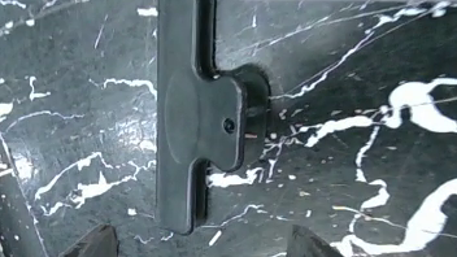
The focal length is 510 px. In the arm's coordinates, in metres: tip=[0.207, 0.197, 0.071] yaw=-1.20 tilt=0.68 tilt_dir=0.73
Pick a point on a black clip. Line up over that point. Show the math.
Black clip: pixel (209, 110)
Going straight down, the gripper lands at: (249, 183)
Offset right in the image ≈ -0.012 m
Offset up in the image ≈ 0.032 m
Image right, in the arm's axes = (cos(yaw), sin(yaw)) = (cos(-1.20), sin(-1.20)) = (0.362, -0.932)
Image up, in the arm's axes = (-sin(yaw), cos(yaw)) = (0.932, 0.362)
Move = offset right · image right + offset up · image up = -0.012 · (0.362, -0.932) + 0.032 · (0.932, 0.362) = (0.025, 0.023) m
Goal = tip + move = (0.207, 0.197) + (0.025, 0.023) = (0.232, 0.220) m
Distance to move = √(0.025² + 0.023²) = 0.034 m
Lined up already (within 0.02 m)? 0.034 ≥ 0.02, so no
